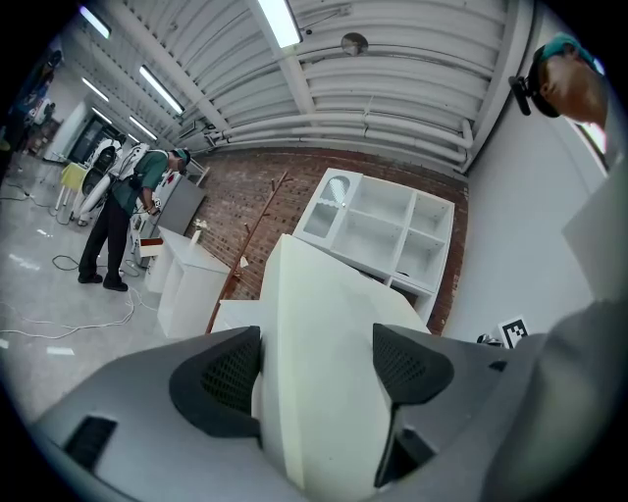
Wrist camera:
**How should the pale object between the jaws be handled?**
Grip its flat sides firmly and move it slowly.

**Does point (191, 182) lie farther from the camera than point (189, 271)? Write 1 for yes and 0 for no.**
1

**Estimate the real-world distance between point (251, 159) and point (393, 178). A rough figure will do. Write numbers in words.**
Two hundred twelve centimetres.

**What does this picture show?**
It is a wide fisheye view from a gripper with a pale, flat-sided object between its jaws, in a room with white furniture, a brick wall and people nearby.

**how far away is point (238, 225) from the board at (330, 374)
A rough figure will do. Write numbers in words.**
One hundred ninety-three centimetres.

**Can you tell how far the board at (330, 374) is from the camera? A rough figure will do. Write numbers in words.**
Seven centimetres.

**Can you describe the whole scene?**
A gripper's two dark padded jaws are at the bottom of a fisheye view, around a pale, flat-sided object. Beyond it are white furniture, including a unit with open compartments, and a brick wall under a white ceiling with pipes and strip lights. A person in a green top and dark trousers stands on the left among equipment and cables, and part of another person's head shows at the upper right.

